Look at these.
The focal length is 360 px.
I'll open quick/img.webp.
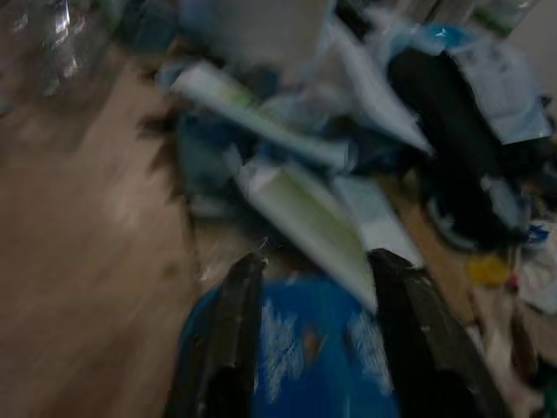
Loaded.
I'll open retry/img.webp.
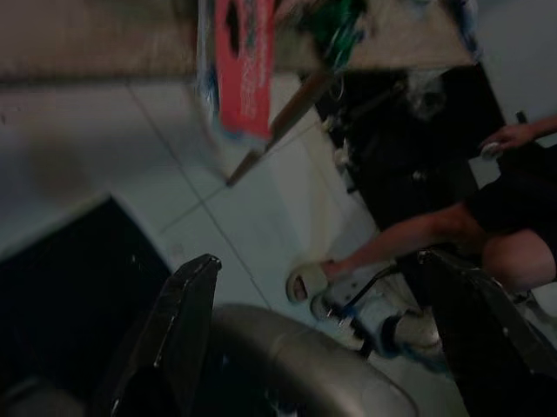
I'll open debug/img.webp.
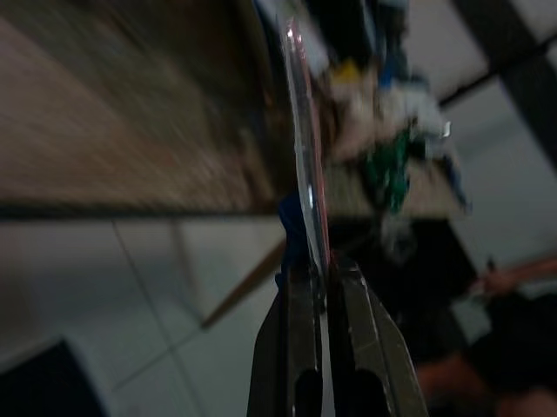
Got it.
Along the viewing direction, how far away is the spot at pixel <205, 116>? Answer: 5.8 inches
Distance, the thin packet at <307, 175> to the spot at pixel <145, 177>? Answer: 2.0 inches
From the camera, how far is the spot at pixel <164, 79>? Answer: 5.3 inches
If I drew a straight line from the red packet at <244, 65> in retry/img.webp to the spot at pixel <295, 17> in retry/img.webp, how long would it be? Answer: 3.2 inches
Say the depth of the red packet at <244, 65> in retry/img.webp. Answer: 8.1 inches
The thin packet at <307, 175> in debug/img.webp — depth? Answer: 4.1 inches
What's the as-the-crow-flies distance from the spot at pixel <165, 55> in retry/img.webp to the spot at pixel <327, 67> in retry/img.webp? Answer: 5.6 inches
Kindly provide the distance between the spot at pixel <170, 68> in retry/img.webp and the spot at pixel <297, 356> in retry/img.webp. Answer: 12.6 inches
